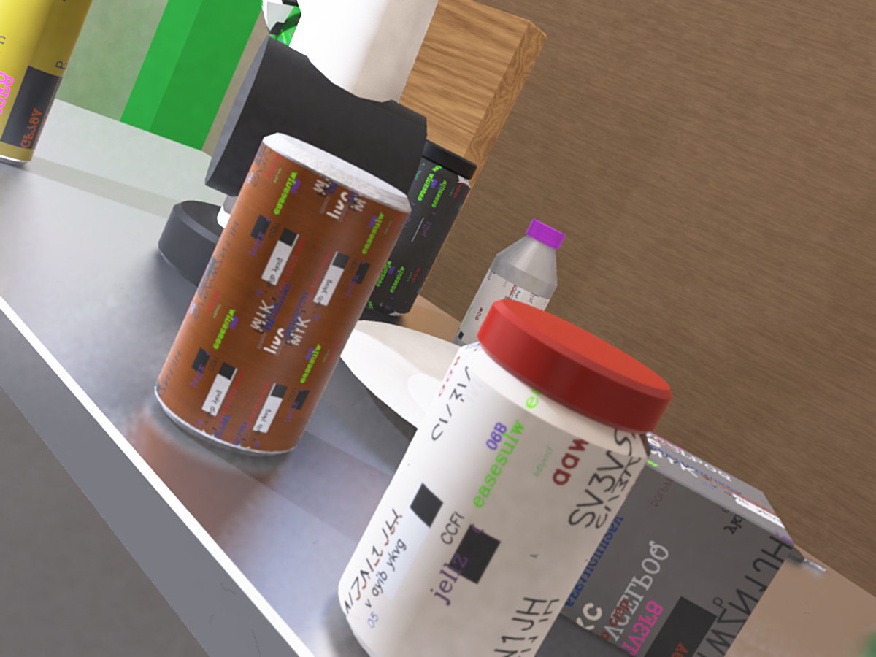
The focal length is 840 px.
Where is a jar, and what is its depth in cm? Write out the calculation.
Pixel: (503, 491)
Opposite edges: (404, 455), (593, 553)
Apparent size = √((593 - 404)² + (553 - 455)²) = 213 px
Actual size ≈ 6.3 cm
Depth = focal length · actual size / apparent size = 840 · 6.3 / 213 = 24.8 cm
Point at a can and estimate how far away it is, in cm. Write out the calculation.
Pixel: (279, 298)
Opposite edges: (206, 268), (349, 337)
Apparent size = √((349 - 206)² + (337 - 268)²) = 159 px
Actual size ≈ 6.3 cm
Depth = focal length · actual size / apparent size = 840 · 6.3 / 159 = 33.3 cm
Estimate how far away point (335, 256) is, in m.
0.32
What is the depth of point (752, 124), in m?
3.56
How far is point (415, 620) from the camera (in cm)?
24.3
